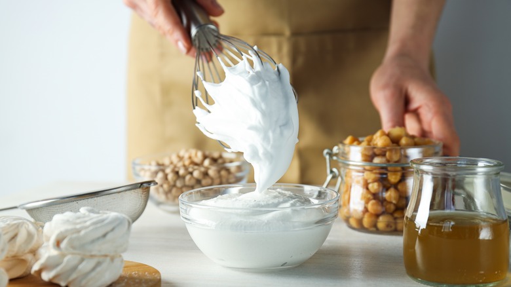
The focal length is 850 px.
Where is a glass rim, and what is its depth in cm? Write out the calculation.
Pixel: (258, 209)
Endpoints: (178, 198), (339, 196)
Size in pixels = √((339 - 178)² + (198 - 196)²) = 161 px
True size ≈ 13.1 cm
Depth = focal length × true size / size in pixels = 850 × 13.1 / 161 = 69.2 cm
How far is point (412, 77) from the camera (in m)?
0.951
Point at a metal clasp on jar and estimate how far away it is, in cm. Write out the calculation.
Pixel: (331, 170)
Endpoints: (329, 149), (335, 191)
Size in pixels = √((335 - 329)² + (191 - 149)²) = 42 px
True size ≈ 4.3 cm
Depth = focal length × true size / size in pixels = 850 × 4.3 / 42 = 87.0 cm
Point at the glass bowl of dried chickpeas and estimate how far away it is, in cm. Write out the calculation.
Pixel: (188, 173)
Endpoints: (135, 179), (249, 166)
Size in pixels = √((249 - 135)² + (179 - 166)²) = 115 px
True size ≈ 12.1 cm
Depth = focal length × true size / size in pixels = 850 × 12.1 / 115 = 89.4 cm
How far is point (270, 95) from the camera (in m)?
0.711
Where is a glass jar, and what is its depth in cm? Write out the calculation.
Pixel: (376, 184)
Endpoints: (348, 226), (432, 141)
Size in pixels = √((432 - 348)² + (226 - 141)²) = 120 px
True size ≈ 11.0 cm
Depth = focal length × true size / size in pixels = 850 × 11.0 / 120 = 77.9 cm
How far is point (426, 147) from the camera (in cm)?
78.7
